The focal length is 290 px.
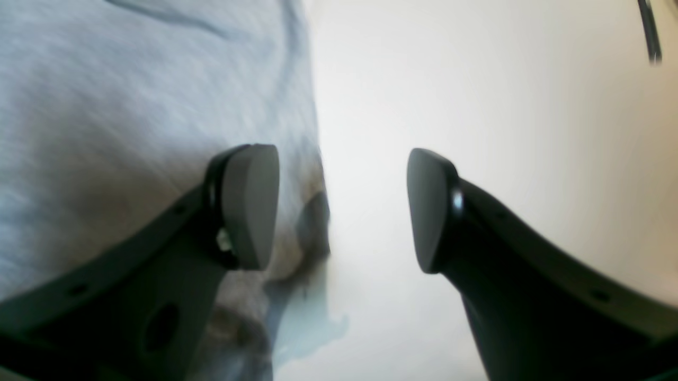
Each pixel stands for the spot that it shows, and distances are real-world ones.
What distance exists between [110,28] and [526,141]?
0.337 m

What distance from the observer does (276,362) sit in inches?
7.43

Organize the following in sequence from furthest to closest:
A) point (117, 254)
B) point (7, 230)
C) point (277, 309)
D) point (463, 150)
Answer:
point (463, 150)
point (277, 309)
point (7, 230)
point (117, 254)

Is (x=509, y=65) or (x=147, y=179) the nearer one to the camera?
(x=147, y=179)

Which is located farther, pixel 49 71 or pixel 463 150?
pixel 463 150

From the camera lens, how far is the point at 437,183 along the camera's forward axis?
8.6 cm

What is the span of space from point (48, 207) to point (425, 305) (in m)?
0.252

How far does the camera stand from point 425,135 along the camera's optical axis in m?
0.231

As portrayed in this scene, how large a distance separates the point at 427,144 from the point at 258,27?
14.6 centimetres

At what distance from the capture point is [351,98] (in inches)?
7.83

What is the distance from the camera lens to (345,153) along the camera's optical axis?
0.199 meters

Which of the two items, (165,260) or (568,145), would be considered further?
(568,145)

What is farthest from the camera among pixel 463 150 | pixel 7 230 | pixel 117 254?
pixel 463 150

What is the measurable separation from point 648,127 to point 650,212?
0.394 ft

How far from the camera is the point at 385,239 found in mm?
221

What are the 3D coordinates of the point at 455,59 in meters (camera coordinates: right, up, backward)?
(0.096, 0.110, -0.241)

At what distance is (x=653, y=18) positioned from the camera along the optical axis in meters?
0.373

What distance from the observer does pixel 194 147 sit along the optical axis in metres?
0.158

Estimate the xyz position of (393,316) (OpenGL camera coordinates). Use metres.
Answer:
(0.042, -0.100, -0.230)

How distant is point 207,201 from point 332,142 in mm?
124

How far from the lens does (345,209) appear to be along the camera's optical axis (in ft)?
0.662

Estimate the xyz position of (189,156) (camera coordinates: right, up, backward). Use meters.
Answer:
(-0.082, 0.019, -0.157)

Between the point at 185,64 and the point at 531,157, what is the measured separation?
316mm
